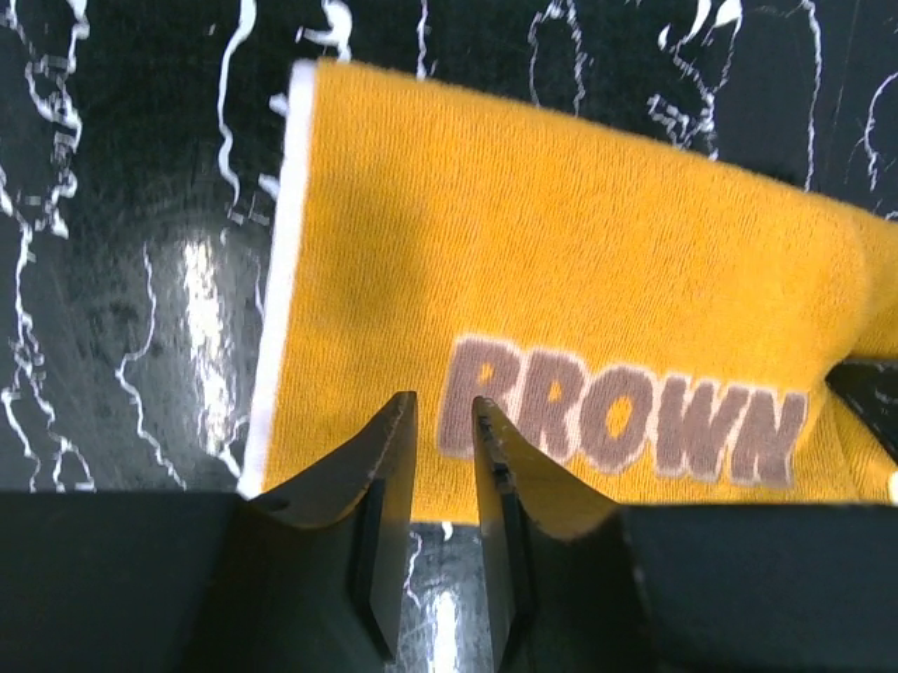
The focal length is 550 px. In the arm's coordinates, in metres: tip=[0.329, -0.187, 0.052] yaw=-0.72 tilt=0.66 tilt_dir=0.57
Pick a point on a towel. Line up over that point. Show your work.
Towel: at (653, 302)
Where the gripper would land: (429, 387)
Offset right in the image ≈ 0.074 m
Offset up in the image ≈ 0.025 m
Image right, in the arm's axes = (cos(yaw), sin(yaw)) = (cos(-0.72), sin(-0.72)) = (0.752, -0.659)
Image up, in the arm's axes = (-sin(yaw), cos(yaw)) = (0.659, 0.752)
Move = offset right * image right + offset up * image up = 0.074 * (0.752, -0.659) + 0.025 * (0.659, 0.752) = (0.072, -0.030) m
Target = tip + move = (0.329, -0.187) + (0.072, -0.030) = (0.401, -0.217) m
Length of the move = sqrt(0.072^2 + (-0.030)^2) = 0.078 m
Lined up already (within 0.02 m)? 0.078 >= 0.02, so no
